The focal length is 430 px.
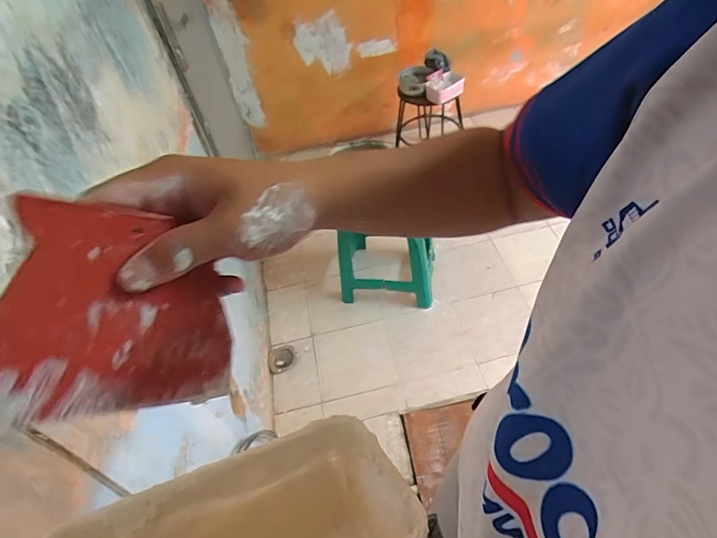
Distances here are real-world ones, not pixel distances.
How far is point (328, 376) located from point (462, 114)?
169.7 centimetres

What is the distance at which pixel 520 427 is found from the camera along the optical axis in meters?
0.285

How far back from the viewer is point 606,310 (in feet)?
0.749

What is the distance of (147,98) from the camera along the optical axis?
4.043 ft

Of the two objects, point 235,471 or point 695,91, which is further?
point 235,471

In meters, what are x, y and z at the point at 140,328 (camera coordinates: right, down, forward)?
(-0.118, 0.033, 0.243)

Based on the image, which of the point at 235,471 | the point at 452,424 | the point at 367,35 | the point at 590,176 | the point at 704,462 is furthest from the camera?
the point at 367,35

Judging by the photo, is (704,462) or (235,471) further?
(235,471)

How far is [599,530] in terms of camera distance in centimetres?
23.6

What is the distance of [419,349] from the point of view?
5.592 ft

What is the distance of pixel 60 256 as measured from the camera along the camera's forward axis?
217 mm

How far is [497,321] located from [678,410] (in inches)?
62.56

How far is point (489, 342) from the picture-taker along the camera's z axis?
1659mm

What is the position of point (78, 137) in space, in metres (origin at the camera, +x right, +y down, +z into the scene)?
(-0.500, -0.236, 0.807)

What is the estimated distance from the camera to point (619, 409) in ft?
0.749

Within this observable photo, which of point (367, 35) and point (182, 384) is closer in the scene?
point (182, 384)

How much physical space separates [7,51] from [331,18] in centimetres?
174.9

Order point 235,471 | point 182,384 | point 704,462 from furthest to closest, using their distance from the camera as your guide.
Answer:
point 235,471 > point 182,384 > point 704,462

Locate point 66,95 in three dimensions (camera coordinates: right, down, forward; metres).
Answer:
(-0.518, -0.309, 0.803)

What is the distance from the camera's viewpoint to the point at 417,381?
1.615 meters

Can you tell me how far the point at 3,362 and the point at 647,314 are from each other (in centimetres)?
30.3

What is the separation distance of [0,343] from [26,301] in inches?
0.79

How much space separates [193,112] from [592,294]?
1739 millimetres
